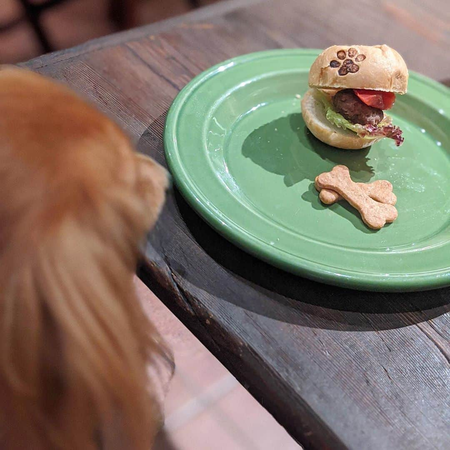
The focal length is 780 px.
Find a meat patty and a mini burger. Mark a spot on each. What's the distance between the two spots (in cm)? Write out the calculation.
Meat patty: at (356, 108), depth ≈ 57.3 cm
Mini burger: at (353, 95), depth ≈ 57.5 cm
Difference across the image ≈ 1.0 cm
Depth difference = 57.5 - 57.3 = 0.2 cm
Total distance = sqrt(difference across the image^2 + depth difference^2) = sqrt(1.0^2 + 0.2^2) = 1.0 cm
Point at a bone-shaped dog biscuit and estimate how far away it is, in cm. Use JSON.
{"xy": [356, 197], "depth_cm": 53.4}
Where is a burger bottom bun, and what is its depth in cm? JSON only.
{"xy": [329, 128], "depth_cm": 58.0}
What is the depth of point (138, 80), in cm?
60.9
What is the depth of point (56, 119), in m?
0.343
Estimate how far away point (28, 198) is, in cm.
33.6
